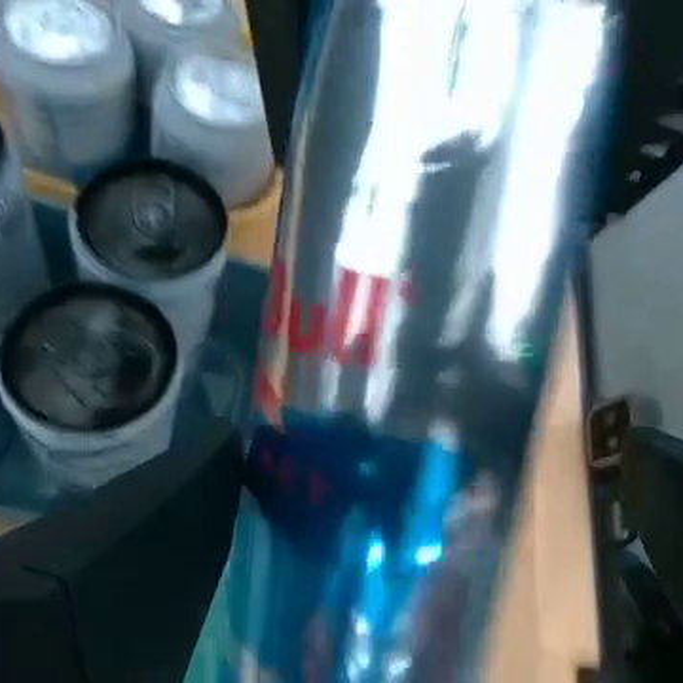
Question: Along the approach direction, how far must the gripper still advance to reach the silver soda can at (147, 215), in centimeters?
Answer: 13.4

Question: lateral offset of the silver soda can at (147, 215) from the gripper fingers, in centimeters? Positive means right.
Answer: -10.0

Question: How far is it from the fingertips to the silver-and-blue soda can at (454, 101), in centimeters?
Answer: 5.9

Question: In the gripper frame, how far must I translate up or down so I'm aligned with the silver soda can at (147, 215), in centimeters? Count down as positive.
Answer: -2.4

